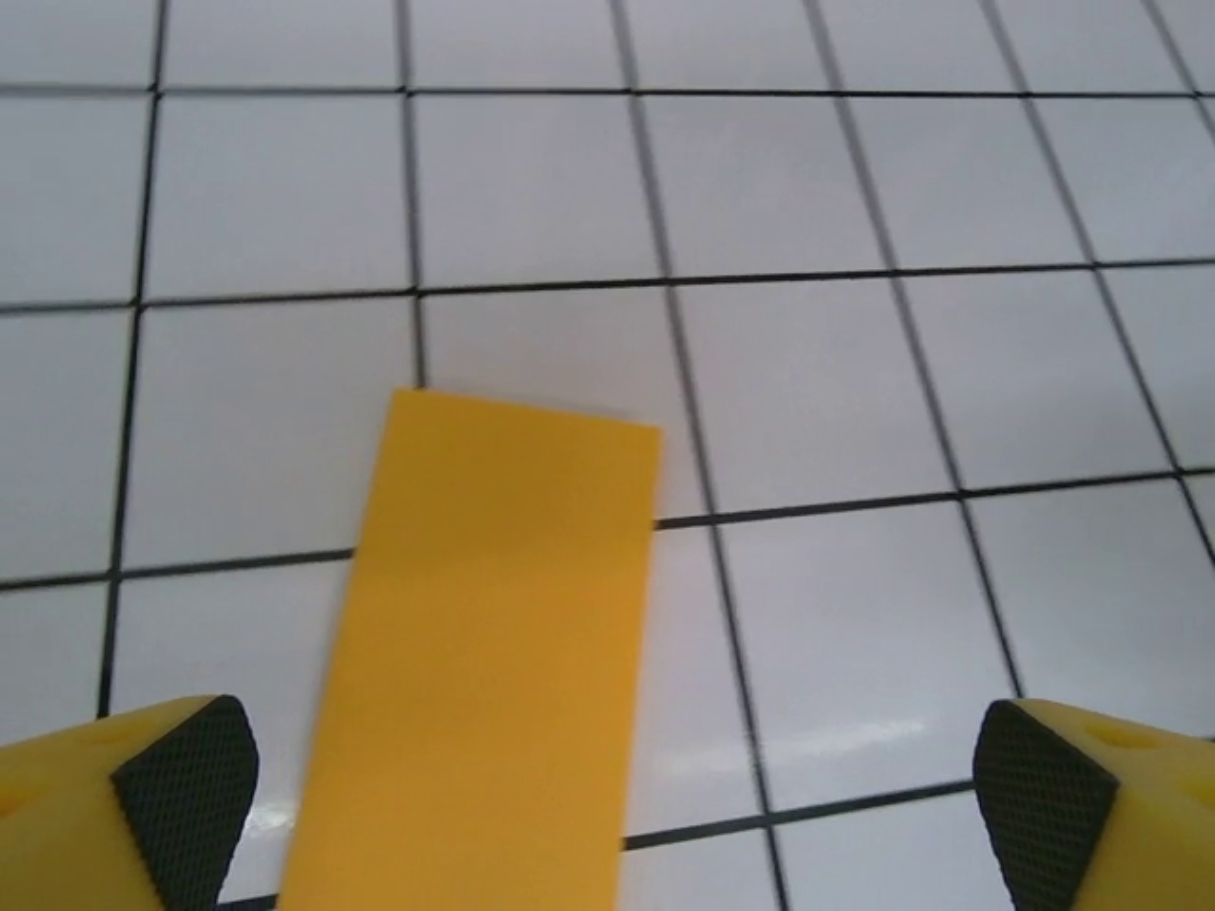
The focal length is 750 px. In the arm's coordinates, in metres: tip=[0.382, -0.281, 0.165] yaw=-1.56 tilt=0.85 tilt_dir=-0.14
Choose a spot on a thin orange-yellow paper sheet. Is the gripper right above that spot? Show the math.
Thin orange-yellow paper sheet: pixel (466, 786)
Spot straight below the gripper: (531, 748)
Offset right in the picture ≈ -0.020 m
Offset up in the picture ≈ -0.011 m
Picture right, in the arm's axes = (cos(yaw), sin(yaw)) = (cos(-1.56), sin(-1.56)) = (0.011, -1.000)
Picture up, in the arm's axes = (-sin(yaw), cos(yaw)) = (1.000, 0.011)
Move = offset right * picture right + offset up * picture up = -0.020 * (0.011, -1.000) + (-0.011) * (1.000, 0.011) = (-0.011, 0.020) m
New position = tip + move = (0.382, -0.281) + (-0.011, 0.020) = (0.371, -0.261) m
Length of the move = sqrt((-0.011)^2 + 0.020^2) = 0.023 m
Lined up (within 0.02 m)? 0.023 >= 0.02, so no
